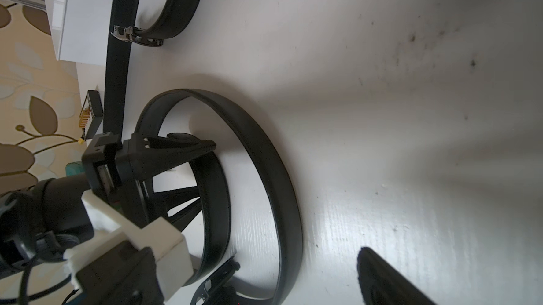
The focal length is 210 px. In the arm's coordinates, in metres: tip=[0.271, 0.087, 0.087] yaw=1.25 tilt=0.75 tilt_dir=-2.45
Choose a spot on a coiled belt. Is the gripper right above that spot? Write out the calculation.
Coiled belt: at (288, 208)
Where the gripper would land: (319, 205)
Gap right in the picture: about -0.020 m
Gap up in the picture: about -0.003 m
Picture right, in the arm's axes = (cos(yaw), sin(yaw)) = (cos(1.25), sin(1.25)) = (0.315, 0.949)
Picture up, in the arm's axes = (-sin(yaw), cos(yaw)) = (-0.949, 0.315)
Move = gap right * picture right + gap up * picture up = -0.020 * (0.315, 0.949) + (-0.003) * (-0.949, 0.315) = (-0.003, -0.020) m
New position = tip + move = (0.271, 0.087) + (-0.003, -0.020) = (0.268, 0.067) m
Distance to move = sqrt((-0.003)^2 + (-0.020)^2) = 0.02022 m
Lined up (within 0.02 m)? 0.02022 >= 0.02, so no
